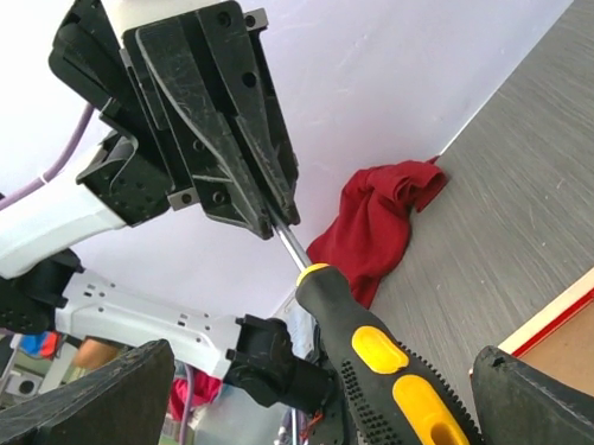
<question>can u tell if the screwdriver at <415, 424> is left or right of gripper</question>
<answer>right</answer>
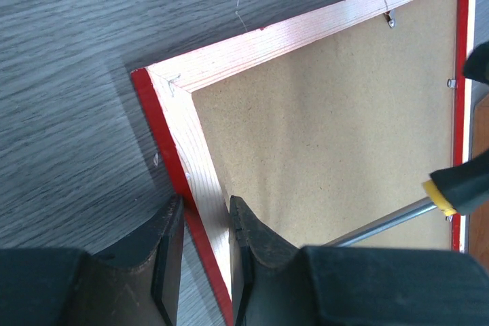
<question>can u tell if the screwdriver at <459, 187> is left or right of gripper</question>
<answer>right</answer>
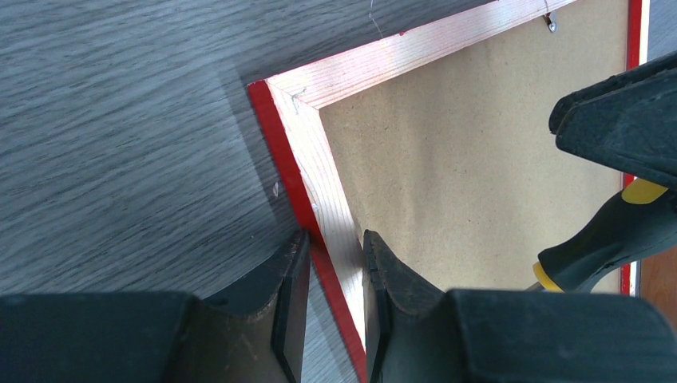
<question>can u tell if the screwdriver at <628, 233> is left or right of gripper</question>
<answer>right</answer>
